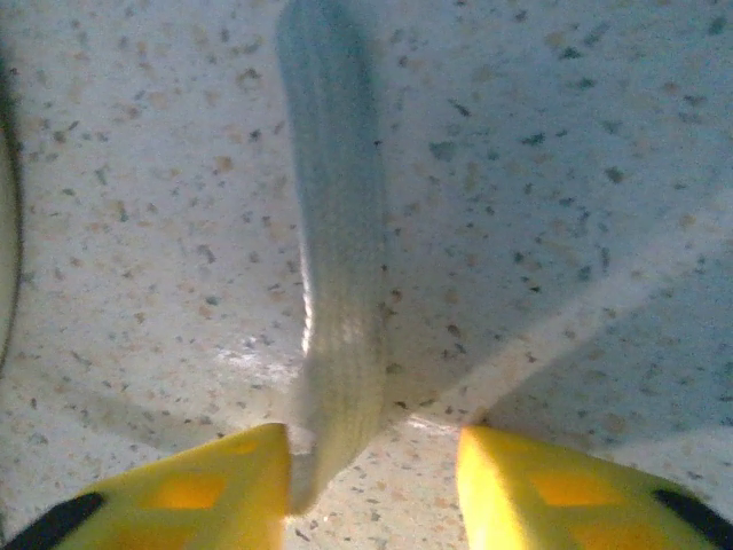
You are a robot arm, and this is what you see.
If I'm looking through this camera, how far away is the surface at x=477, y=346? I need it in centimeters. 8.5 centimeters
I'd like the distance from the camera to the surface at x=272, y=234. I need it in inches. 3.5 inches
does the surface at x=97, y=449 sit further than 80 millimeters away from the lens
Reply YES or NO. YES
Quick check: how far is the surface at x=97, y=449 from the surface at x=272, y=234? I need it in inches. 3.4 inches
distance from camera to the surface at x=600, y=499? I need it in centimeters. 6.5 centimeters
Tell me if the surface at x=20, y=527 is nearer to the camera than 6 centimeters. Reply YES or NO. NO
